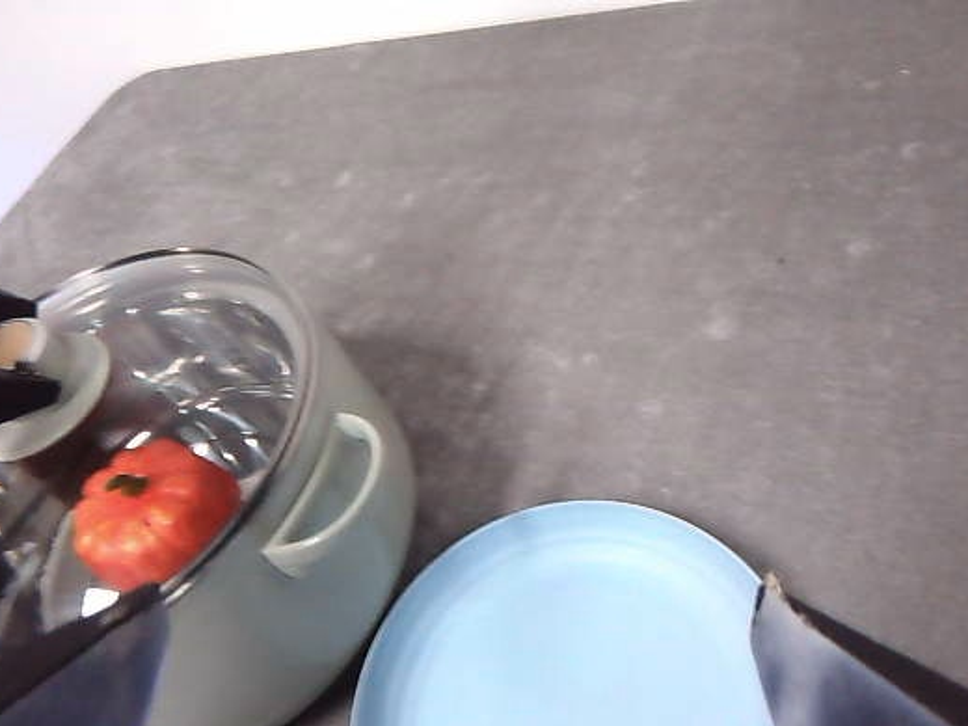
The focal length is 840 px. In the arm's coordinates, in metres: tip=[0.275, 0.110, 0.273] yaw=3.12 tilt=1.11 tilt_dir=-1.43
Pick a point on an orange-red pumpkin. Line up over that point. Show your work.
Orange-red pumpkin: pixel (153, 512)
Spot straight below the gripper: below the picture
Offset right in the picture ~ -0.201 m
Offset up in the picture ~ 0.166 m
Picture right, in the arm's axes = (cos(yaw), sin(yaw)) = (cos(3.12), sin(3.12)) = (-1.000, 0.022)
Picture up, in the arm's axes = (-sin(yaw), cos(yaw)) = (-0.022, -1.000)
Move = offset right * picture right + offset up * picture up = -0.201 * (-1.000, 0.022) + 0.166 * (-0.022, -1.000) = (0.197, -0.170) m
New position = tip + move = (0.275, 0.110) + (0.197, -0.170) = (0.472, -0.060) m
Distance to move = sqrt(0.197**2 + (-0.170)**2) = 0.260 m
Lined up before the move (within 0.02 m)? 0.260 >= 0.02, so no
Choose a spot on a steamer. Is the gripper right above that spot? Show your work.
Steamer: pixel (291, 604)
Spot straight below the gripper: below the picture
Offset right in the picture ~ -0.130 m
Offset up in the picture ~ 0.115 m
Picture right, in the arm's axes = (cos(yaw), sin(yaw)) = (cos(3.12), sin(3.12)) = (-1.000, 0.022)
Picture up, in the arm's axes = (-sin(yaw), cos(yaw)) = (-0.022, -1.000)
Move = offset right * picture right + offset up * picture up = -0.130 * (-1.000, 0.022) + 0.115 * (-0.022, -1.000) = (0.127, -0.118) m
New position = tip + move = (0.275, 0.110) + (0.127, -0.118) = (0.402, -0.008) m
Distance to move = sqrt(0.127**2 + (-0.118)**2) = 0.173 m
Lined up (within 0.02 m)? 0.173 >= 0.02, so no
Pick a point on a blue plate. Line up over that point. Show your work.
Blue plate: pixel (579, 699)
Spot straight below the gripper: below the picture
Offset right in the picture ~ -0.022 m
Offset up in the picture ~ 0.095 m
Picture right, in the arm's axes = (cos(yaw), sin(yaw)) = (cos(3.12), sin(3.12)) = (-1.000, 0.022)
Picture up, in the arm's axes = (-sin(yaw), cos(yaw)) = (-0.022, -1.000)
Move = offset right * picture right + offset up * picture up = -0.022 * (-1.000, 0.022) + 0.095 * (-0.022, -1.000) = (0.020, -0.095) m
New position = tip + move = (0.275, 0.110) + (0.020, -0.095) = (0.295, 0.015) m
Distance to move = sqrt(0.020**2 + (-0.095)**2) = 0.097 m
Lined up before the move (within 0.02 m)? 0.097 >= 0.02, so no
